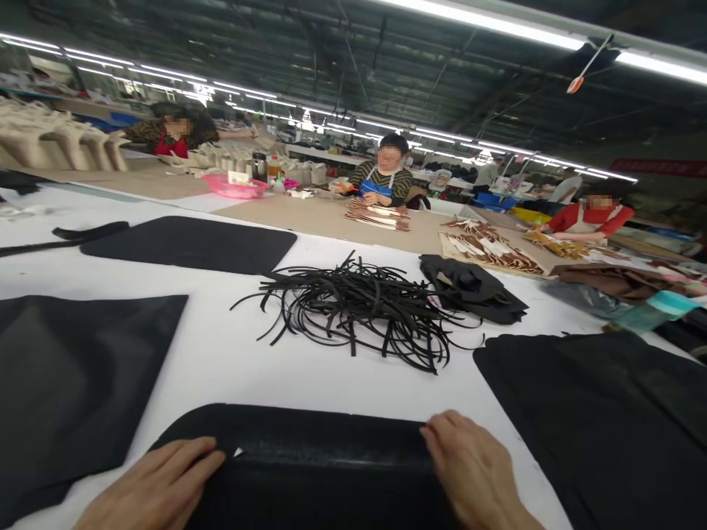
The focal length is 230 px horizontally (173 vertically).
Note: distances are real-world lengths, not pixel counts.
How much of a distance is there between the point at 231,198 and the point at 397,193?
95.1cm

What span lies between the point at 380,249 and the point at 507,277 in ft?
1.748

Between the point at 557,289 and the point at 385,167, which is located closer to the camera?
the point at 557,289

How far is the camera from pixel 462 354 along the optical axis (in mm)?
470

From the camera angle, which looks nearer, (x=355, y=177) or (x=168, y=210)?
(x=168, y=210)

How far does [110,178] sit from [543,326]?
1.883 m

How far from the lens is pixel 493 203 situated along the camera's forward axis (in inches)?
180.09

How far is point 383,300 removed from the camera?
49.2 cm

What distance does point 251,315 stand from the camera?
487mm

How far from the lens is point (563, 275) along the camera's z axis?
2.429 ft

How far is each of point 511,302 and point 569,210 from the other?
1835 mm

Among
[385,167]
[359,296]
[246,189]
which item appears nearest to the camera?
[359,296]

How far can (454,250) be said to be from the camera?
39.69 inches

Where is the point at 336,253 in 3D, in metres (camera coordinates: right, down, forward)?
(-0.051, -0.051, 0.766)

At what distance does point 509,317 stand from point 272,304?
1.934 feet

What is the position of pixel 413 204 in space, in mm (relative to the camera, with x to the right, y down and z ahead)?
(579, -770, 2087)

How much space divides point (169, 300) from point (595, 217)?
240.4 centimetres

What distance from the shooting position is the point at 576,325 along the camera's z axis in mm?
644

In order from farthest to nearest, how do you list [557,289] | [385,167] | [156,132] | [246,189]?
[156,132], [385,167], [246,189], [557,289]

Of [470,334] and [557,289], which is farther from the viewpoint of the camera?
[557,289]

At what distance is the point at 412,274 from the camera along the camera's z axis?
0.735 metres

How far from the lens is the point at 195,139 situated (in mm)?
1832

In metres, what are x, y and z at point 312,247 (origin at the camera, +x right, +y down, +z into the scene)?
(-0.132, -0.081, 0.784)
